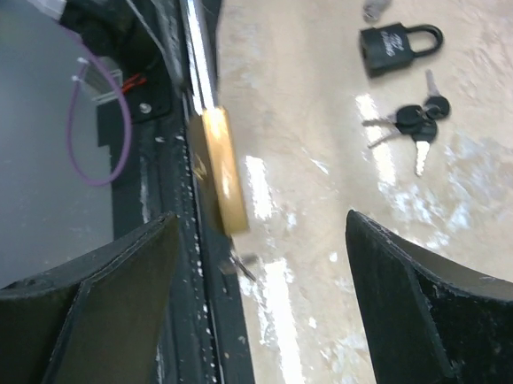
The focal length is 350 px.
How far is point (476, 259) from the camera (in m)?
0.33
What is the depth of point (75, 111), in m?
0.50
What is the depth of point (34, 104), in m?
0.53
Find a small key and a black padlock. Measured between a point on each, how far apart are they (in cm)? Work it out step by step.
Small key: at (425, 136), depth ≈ 36.9 cm
Black padlock: at (387, 51), depth ≈ 38.4 cm
Offset in the image plane ≈ 10.2 cm
Depth offset = 38.4 - 36.9 = 1.5 cm
Distance = √(offset in the image plane² + depth offset²) = √(10.2² + 1.5²) = 10.3 cm
